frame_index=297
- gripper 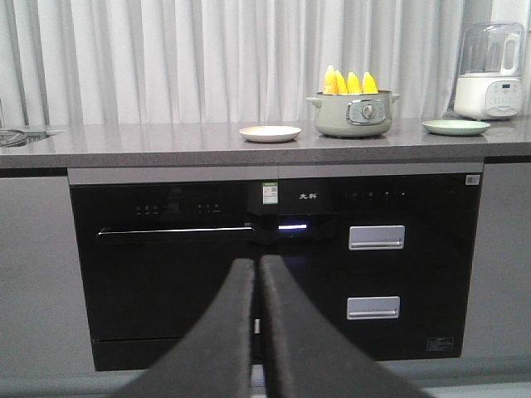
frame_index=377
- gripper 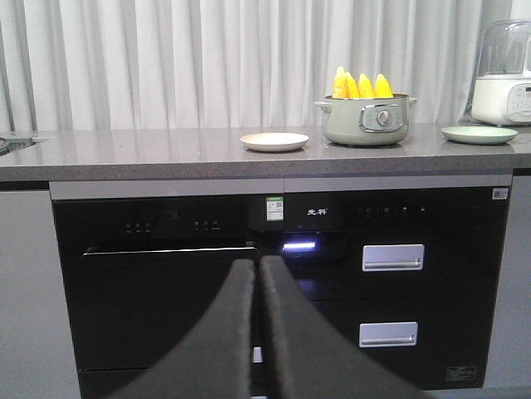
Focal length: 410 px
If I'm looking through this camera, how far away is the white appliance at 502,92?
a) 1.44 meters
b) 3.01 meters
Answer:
a
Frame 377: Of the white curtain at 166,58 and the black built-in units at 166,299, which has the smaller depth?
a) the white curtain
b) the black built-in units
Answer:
b
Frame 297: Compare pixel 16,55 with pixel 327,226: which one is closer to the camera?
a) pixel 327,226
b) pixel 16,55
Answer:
a
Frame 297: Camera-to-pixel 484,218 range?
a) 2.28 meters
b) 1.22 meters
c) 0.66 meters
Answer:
b
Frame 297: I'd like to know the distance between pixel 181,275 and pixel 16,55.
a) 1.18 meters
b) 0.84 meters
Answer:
a
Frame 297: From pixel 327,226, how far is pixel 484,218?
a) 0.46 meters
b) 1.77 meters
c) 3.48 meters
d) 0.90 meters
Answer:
a
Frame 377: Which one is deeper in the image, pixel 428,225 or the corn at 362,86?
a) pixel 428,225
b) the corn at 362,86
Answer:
b
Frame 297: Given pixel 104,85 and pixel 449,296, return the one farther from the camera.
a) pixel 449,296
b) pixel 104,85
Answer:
b
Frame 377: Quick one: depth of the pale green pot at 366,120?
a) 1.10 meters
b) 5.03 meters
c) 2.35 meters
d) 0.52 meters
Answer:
a
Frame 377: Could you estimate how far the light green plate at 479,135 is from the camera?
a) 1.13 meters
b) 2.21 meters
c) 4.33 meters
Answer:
a
